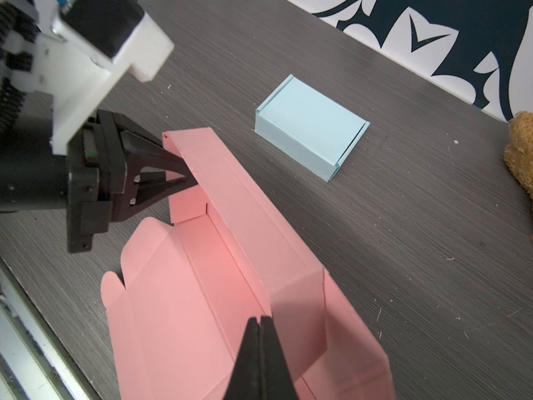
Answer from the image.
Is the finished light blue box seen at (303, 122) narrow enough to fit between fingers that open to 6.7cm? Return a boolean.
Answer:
false
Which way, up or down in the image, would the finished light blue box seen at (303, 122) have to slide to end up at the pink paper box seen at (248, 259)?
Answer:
down
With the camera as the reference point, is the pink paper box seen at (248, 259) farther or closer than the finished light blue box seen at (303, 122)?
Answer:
closer
